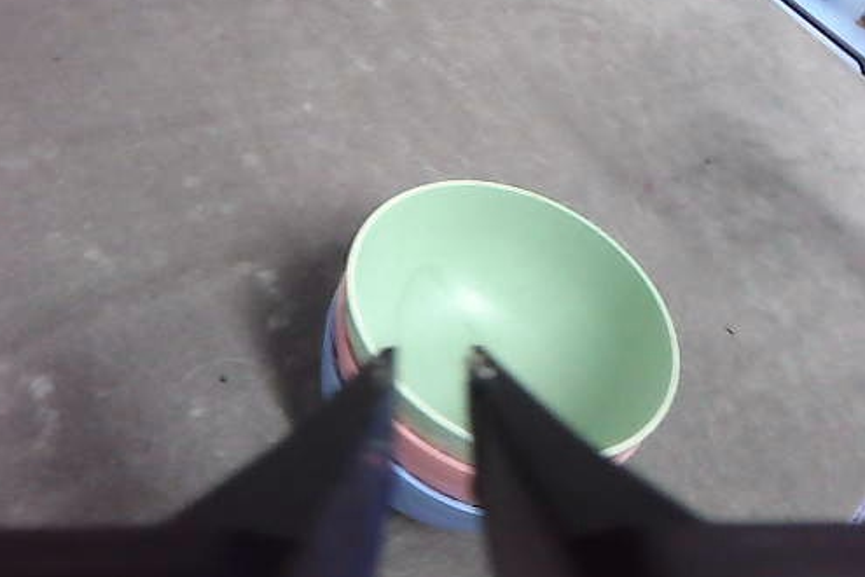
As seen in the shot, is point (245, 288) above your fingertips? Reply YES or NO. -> YES.
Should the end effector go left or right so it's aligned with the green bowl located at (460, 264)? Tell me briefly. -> Hmm, right.
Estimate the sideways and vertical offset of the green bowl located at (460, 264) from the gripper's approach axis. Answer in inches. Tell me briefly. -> Move the gripper 0.5 inches right and 4.1 inches down.
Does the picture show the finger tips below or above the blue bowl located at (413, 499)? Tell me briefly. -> The finger tips appear above the blue bowl located at (413, 499) in the picture.
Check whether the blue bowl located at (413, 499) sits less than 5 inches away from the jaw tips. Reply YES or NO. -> NO
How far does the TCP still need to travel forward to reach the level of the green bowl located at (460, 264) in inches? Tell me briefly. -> 11.2 inches forward.
